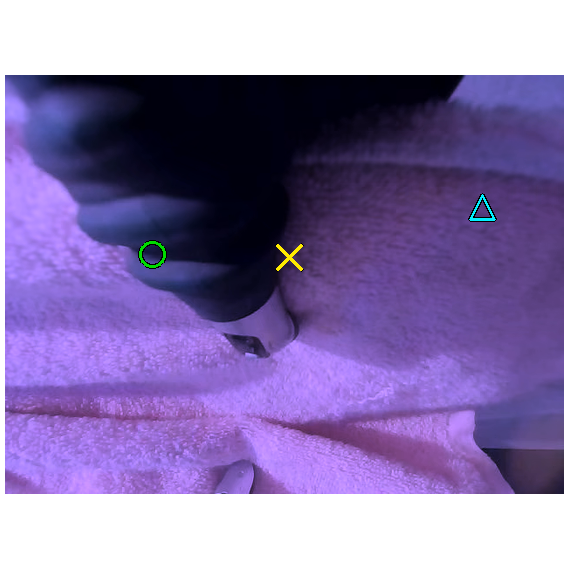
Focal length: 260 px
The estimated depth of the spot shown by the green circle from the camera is 63 millimetres.
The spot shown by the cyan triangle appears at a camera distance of 81 millimetres.
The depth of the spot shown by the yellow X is 76 millimetres.
